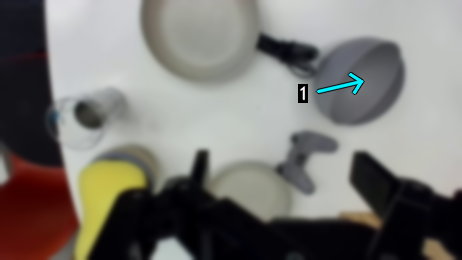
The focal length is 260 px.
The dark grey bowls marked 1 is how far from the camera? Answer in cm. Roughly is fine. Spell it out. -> Fifty-five centimetres.
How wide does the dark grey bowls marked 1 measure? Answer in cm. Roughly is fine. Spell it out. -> Seventeen centimetres.
